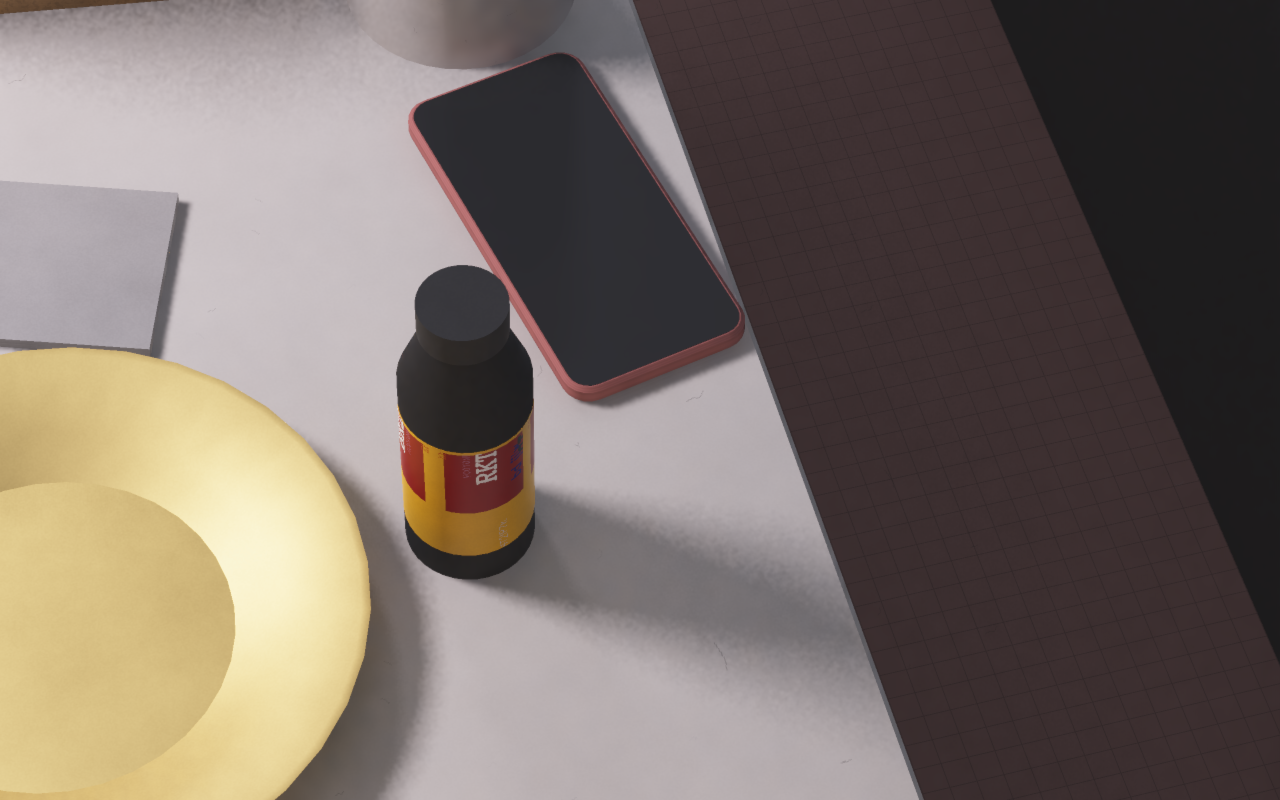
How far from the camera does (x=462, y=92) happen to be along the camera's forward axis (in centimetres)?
141.7

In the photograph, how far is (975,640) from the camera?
2.012 metres

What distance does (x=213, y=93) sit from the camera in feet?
4.677

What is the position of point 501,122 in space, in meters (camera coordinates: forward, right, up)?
(1.409, -0.051, 0.101)

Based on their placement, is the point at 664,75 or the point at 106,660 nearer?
the point at 106,660

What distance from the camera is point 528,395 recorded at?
124.1 centimetres

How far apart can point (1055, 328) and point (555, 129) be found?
77.1 cm

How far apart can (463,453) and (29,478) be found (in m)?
0.170

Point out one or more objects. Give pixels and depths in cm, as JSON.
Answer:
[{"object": "bottle", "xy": [466, 428], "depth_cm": 123.2}]

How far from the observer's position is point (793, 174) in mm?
2191

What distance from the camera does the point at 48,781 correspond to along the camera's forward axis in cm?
125.1

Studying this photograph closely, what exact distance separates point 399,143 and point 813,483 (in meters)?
0.693

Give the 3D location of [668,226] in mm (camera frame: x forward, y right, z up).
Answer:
(1382, 10, 62)

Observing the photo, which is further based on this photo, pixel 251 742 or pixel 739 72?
pixel 739 72

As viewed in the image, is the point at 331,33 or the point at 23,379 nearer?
the point at 23,379

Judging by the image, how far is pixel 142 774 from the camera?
4.107ft

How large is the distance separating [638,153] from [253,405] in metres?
0.180

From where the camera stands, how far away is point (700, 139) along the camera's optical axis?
2.205 metres
